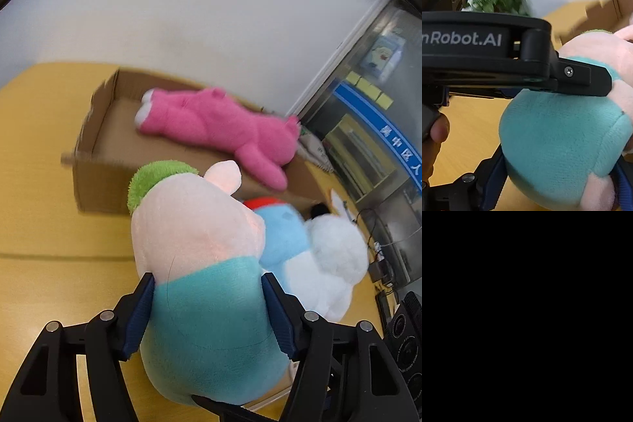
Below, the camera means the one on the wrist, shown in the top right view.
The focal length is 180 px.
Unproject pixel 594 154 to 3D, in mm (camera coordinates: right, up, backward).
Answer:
(34, -26, -83)

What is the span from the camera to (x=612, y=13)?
1.196 feet

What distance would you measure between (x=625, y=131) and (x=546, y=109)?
46 mm

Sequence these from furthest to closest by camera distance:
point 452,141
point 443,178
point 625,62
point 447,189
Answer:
point 452,141 → point 443,178 → point 625,62 → point 447,189

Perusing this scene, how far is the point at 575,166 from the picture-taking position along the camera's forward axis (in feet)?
0.282

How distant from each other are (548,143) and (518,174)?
30mm

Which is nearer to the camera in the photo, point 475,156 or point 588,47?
point 588,47

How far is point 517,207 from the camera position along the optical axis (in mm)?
177

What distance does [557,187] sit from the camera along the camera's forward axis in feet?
0.295

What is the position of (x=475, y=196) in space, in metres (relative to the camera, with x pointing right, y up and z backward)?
(-0.027, -0.044, -0.075)

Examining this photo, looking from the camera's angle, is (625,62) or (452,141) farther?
(452,141)

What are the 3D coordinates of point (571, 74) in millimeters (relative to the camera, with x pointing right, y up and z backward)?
(21, 15, -80)

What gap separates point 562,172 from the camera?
8.9cm

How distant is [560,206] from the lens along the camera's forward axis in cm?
9.3

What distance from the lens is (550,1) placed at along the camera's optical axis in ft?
3.059

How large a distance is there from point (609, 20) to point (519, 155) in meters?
0.397

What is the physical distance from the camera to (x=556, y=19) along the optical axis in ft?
2.181

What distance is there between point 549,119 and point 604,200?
0.056 m

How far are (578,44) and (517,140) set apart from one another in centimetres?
8.2

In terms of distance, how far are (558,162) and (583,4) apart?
0.869 metres

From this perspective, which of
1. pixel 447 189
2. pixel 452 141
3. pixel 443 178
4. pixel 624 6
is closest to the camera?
pixel 447 189

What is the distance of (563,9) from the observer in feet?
2.557

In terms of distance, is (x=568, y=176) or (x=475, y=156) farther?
(x=475, y=156)
